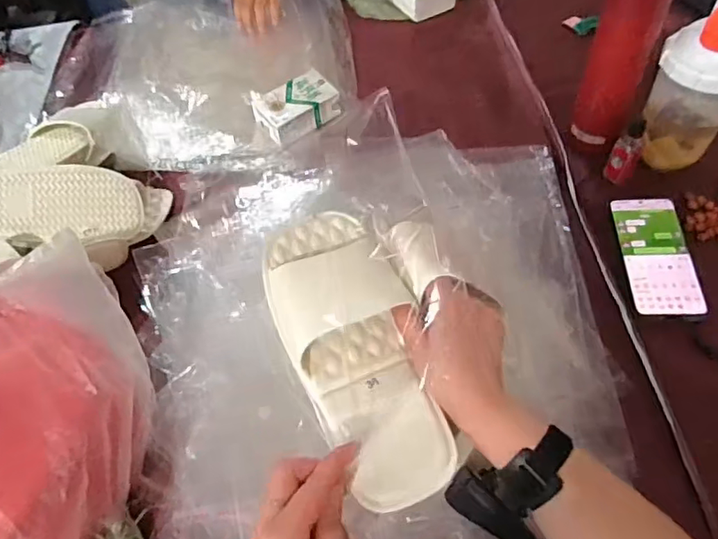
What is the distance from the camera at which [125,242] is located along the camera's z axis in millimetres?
659

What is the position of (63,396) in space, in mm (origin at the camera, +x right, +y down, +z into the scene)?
(-241, 104, 439)

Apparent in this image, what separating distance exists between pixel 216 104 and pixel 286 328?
1.547 ft

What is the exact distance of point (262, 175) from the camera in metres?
0.747

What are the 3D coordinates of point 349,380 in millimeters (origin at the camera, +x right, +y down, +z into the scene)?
(-8, 92, 444)

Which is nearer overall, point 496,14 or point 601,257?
point 601,257

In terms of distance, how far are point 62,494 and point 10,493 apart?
3.5 cm

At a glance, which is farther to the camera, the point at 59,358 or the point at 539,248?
the point at 539,248

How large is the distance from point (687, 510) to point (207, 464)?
432 mm

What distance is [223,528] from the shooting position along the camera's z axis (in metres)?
0.467

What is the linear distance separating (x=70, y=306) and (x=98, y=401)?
0.295 feet

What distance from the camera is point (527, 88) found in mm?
786

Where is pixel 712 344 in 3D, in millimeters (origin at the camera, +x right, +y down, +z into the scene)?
(376, 80, 561)

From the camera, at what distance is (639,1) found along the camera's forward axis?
55.2 centimetres

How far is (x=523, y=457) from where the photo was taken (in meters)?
0.386

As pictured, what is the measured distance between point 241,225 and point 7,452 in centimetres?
34.2

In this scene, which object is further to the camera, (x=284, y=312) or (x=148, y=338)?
(x=148, y=338)

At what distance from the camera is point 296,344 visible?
43.5 centimetres

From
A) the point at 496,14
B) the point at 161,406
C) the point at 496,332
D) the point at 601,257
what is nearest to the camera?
the point at 496,332

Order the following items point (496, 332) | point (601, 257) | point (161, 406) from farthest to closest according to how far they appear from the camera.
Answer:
point (601, 257)
point (161, 406)
point (496, 332)

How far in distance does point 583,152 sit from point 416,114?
0.807 feet

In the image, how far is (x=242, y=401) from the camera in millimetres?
533

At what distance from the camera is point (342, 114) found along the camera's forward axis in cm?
79.9
